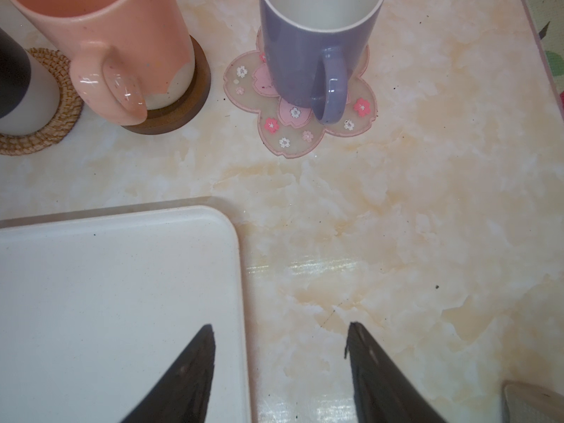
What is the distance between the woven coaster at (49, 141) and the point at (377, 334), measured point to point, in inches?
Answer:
13.2
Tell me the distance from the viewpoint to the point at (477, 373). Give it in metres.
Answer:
0.193
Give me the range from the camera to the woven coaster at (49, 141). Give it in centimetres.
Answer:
21.8
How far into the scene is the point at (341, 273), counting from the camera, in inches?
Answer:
8.1
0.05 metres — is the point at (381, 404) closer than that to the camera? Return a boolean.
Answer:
False
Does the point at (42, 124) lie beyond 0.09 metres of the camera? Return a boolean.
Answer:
True
